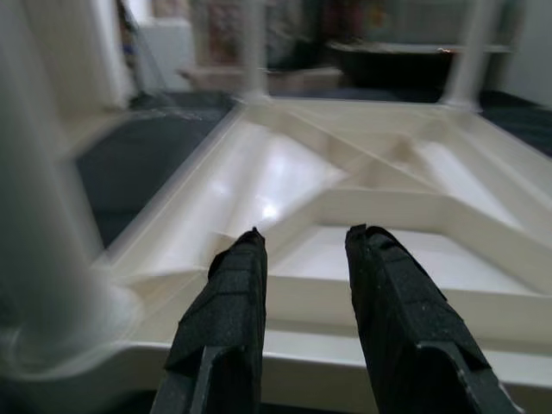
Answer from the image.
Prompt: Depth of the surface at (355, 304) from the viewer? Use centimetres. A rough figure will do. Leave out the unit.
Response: 9

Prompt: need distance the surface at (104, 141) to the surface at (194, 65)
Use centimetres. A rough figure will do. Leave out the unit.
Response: 69

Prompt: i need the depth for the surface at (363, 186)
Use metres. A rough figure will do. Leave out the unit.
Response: 0.33

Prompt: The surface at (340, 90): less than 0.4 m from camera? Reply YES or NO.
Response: NO.

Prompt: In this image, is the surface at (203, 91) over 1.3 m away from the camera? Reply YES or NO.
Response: NO.

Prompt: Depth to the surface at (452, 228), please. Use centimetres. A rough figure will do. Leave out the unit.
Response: 26

